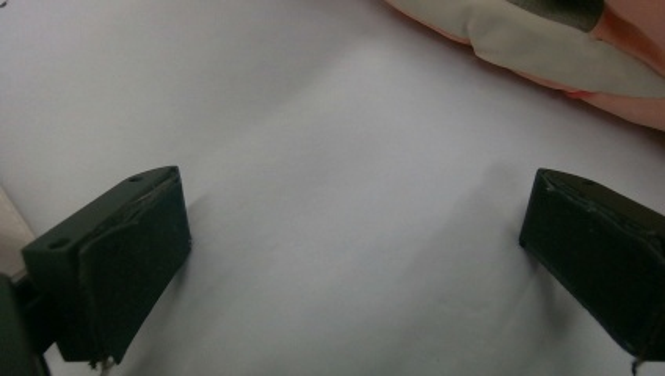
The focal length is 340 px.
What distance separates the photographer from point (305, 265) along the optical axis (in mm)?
97

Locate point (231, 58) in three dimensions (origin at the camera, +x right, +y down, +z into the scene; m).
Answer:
(-0.037, -0.047, 0.124)

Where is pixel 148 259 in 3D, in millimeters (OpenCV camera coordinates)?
(-36, 14, 66)

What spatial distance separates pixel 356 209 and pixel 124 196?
0.200 ft

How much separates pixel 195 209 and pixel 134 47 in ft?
0.25

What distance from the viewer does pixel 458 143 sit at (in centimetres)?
11.4

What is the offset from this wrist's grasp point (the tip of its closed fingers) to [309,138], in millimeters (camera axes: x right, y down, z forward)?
(-12, -12, 4)

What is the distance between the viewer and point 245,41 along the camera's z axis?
5.01 inches

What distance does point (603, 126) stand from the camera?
0.11 meters

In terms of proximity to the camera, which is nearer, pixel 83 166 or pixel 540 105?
pixel 83 166

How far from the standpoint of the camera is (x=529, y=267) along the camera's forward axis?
88 mm

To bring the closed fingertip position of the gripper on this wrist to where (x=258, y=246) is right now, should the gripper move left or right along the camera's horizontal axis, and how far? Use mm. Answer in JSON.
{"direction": "left", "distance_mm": 25}

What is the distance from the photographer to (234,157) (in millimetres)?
108

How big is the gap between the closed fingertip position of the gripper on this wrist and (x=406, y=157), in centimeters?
2.1

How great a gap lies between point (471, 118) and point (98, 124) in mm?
118

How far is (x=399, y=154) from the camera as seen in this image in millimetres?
111

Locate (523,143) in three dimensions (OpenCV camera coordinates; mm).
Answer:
(61, -15, 109)

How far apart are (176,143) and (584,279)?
107mm

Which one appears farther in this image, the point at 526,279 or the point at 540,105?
the point at 540,105

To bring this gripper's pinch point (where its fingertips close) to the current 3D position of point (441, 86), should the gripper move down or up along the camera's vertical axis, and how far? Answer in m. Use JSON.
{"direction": "up", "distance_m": 0.032}

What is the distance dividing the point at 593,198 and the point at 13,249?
13.3 centimetres

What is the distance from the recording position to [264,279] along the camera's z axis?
0.09 meters

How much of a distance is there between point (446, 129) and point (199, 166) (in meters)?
0.08

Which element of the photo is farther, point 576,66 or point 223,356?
point 576,66

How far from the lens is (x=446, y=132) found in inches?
4.55
